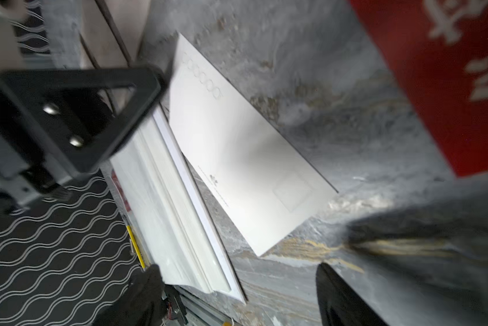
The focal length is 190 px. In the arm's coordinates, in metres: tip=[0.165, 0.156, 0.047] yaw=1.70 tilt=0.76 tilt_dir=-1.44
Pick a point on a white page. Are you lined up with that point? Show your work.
White page: pixel (269, 188)
Spot straight below the gripper: (290, 225)
Error right in the image ~ -0.019 m
Error up in the image ~ 0.018 m
Image right, in the arm's axes = (cos(yaw), sin(yaw)) = (cos(1.70), sin(1.70)) = (-0.129, 0.992)
Image up, in the arm's axes = (-sin(yaw), cos(yaw)) = (-0.992, -0.129)
Move = error right * image right + error up * image up = -0.019 * (-0.129, 0.992) + 0.018 * (-0.992, -0.129) = (-0.015, -0.021) m
New position = tip + move = (0.165, 0.156) + (-0.015, -0.021) = (0.150, 0.135) m
Length of the move = sqrt((-0.015)**2 + (-0.021)**2) = 0.026 m
Lined up (within 0.02 m)? 0.026 >= 0.02, so no
